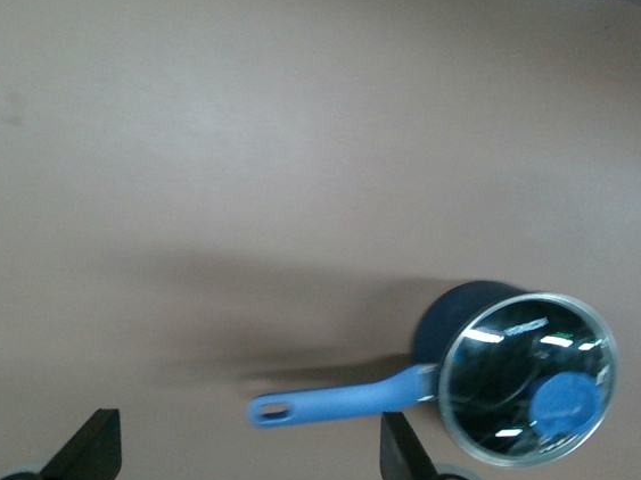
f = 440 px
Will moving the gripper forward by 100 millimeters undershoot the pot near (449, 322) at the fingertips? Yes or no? yes
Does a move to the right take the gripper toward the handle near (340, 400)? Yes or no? yes
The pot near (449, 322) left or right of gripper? right
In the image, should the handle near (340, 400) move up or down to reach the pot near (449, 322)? up
